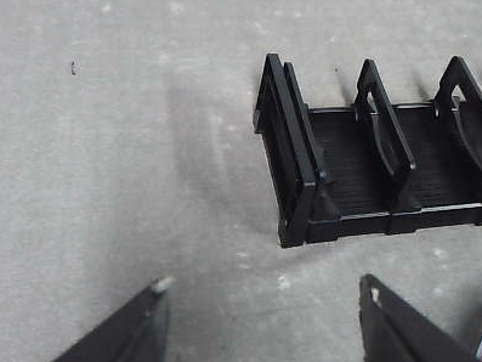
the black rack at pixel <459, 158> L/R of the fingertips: Right
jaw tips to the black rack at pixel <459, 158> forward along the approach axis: 0.328 meters
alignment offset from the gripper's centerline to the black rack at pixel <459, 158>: Right: 0.161 meters, down: 0.087 meters
